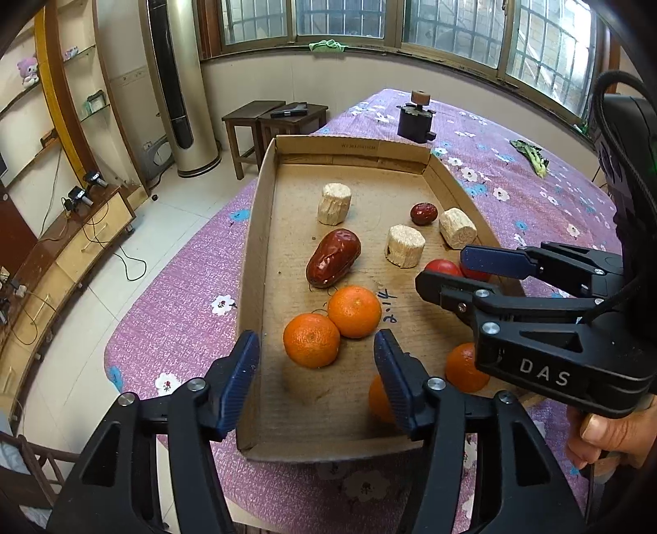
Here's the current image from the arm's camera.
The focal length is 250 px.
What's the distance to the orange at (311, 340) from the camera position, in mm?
The depth is 132 millimetres.
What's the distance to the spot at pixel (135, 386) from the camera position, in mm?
The depth is 139 millimetres.
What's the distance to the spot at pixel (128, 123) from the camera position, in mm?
The depth is 1235 millimetres.
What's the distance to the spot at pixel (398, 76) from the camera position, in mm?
The depth is 1010 millimetres.
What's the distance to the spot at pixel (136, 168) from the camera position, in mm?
The depth is 1401 millimetres.
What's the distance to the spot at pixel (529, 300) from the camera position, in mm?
The depth is 77 millimetres.
